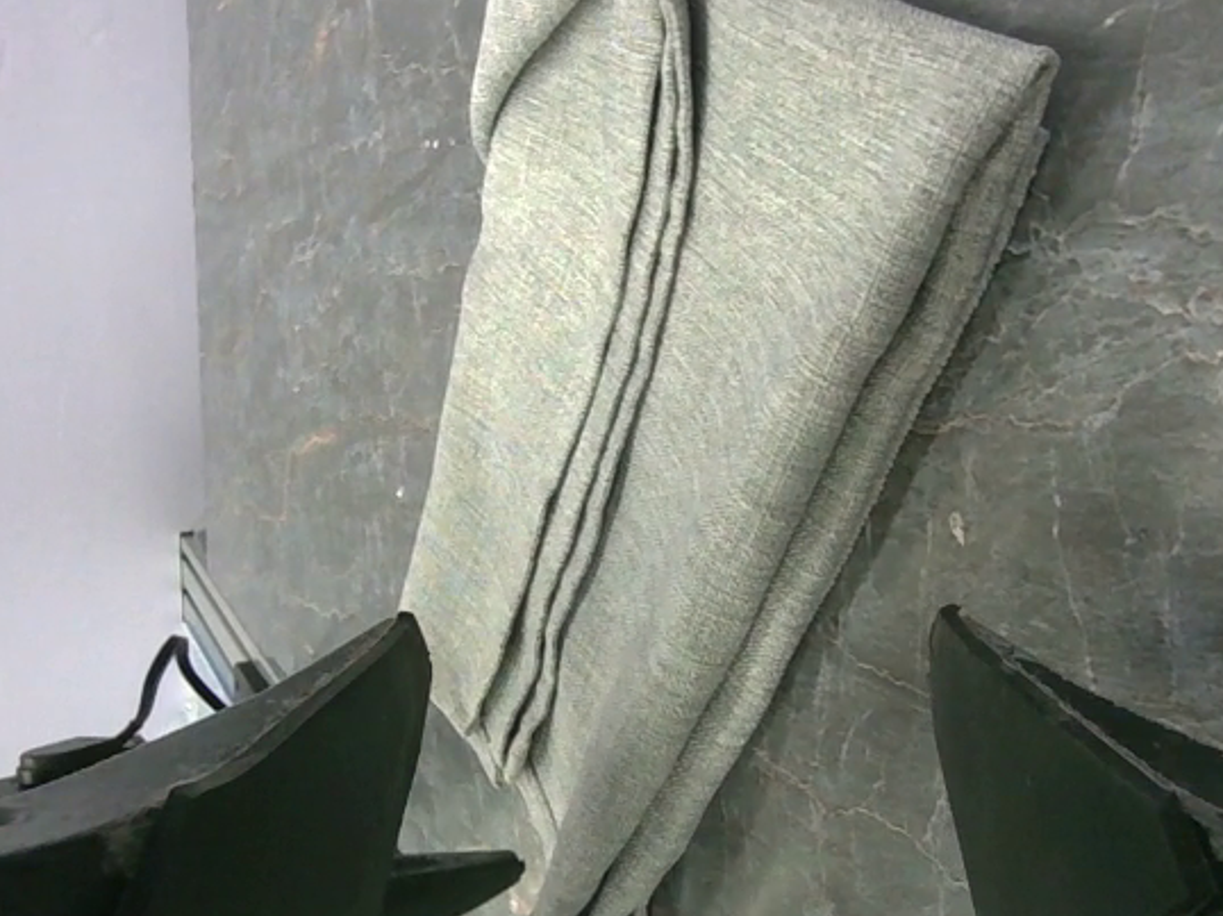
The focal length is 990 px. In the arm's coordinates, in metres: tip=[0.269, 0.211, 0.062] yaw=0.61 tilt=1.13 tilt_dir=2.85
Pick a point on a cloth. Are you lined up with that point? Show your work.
Cloth: pixel (760, 137)
Where the gripper would land if lowered straight down: (915, 597)
Offset right in the picture ≈ -0.029 m
Offset up in the picture ≈ 0.087 m
Picture right, in the arm's axes = (cos(yaw), sin(yaw)) = (cos(0.61), sin(0.61)) = (0.820, 0.573)
Picture up, in the arm's axes = (-sin(yaw), cos(yaw)) = (-0.573, 0.820)
Move = offset right × picture right + offset up × picture up = -0.029 × (0.820, 0.573) + 0.087 × (-0.573, 0.820) = (-0.074, 0.055) m
Target = tip + move = (0.269, 0.211) + (-0.074, 0.055) = (0.195, 0.266) m
Distance to move = √((-0.074)² + 0.055²) = 0.092 m
Lined up (within 0.02 m)? 0.092 ≥ 0.02, so no
